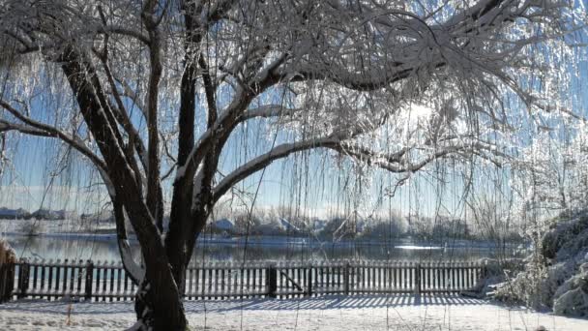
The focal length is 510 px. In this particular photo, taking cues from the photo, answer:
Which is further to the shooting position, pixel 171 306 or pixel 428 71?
pixel 171 306

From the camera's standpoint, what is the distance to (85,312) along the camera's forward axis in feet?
36.0

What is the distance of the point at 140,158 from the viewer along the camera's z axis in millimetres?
7203

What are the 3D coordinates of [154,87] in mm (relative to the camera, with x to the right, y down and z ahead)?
(-1282, -714, 4703)

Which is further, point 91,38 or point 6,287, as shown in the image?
point 6,287

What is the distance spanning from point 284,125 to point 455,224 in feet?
4.33

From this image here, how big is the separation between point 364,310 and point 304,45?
34.7 ft

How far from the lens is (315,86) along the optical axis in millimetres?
2764

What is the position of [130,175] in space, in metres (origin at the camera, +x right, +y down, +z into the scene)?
(-1.81, 0.11, 5.65)

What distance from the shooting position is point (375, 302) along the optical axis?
538 inches

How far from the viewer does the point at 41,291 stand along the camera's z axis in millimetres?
13164

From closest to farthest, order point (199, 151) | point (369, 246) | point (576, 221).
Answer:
point (369, 246), point (199, 151), point (576, 221)

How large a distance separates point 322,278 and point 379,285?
7.91ft

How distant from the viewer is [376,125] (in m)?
3.37

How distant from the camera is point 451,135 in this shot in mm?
3279

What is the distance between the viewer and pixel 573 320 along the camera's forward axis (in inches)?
382

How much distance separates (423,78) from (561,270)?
1037 centimetres

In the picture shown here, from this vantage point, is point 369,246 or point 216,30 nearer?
point 216,30

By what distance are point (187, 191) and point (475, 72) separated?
170 inches

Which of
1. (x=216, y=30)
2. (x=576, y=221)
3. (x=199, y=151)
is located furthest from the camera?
(x=576, y=221)

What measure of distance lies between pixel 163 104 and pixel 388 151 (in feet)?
11.4

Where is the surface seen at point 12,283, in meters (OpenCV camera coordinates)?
(-6.92, 2.88, 12.58)

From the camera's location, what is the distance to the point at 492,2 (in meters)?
3.31
